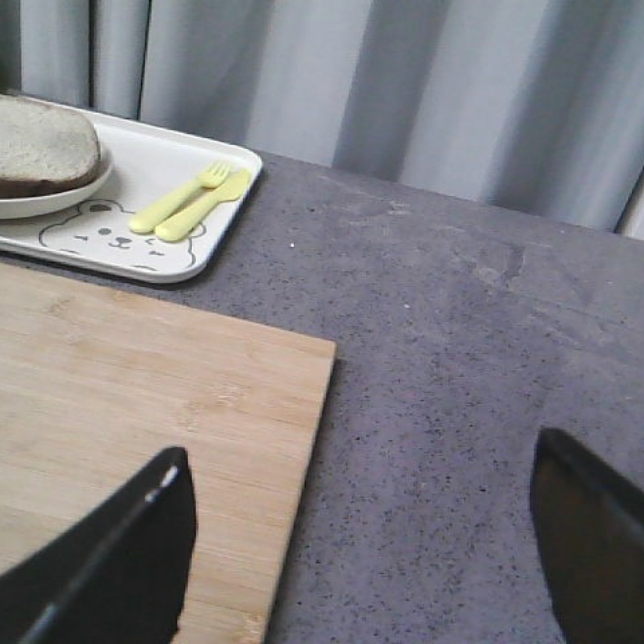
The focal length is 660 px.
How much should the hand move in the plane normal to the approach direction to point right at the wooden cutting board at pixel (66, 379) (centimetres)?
Left by 16.2 centimetres, down by 9.3 centimetres.
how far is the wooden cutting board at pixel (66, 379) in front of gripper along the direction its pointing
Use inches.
Roughly 8.9 inches.
